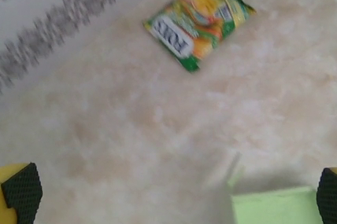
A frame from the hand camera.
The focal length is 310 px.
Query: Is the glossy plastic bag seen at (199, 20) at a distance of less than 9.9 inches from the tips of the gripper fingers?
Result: no
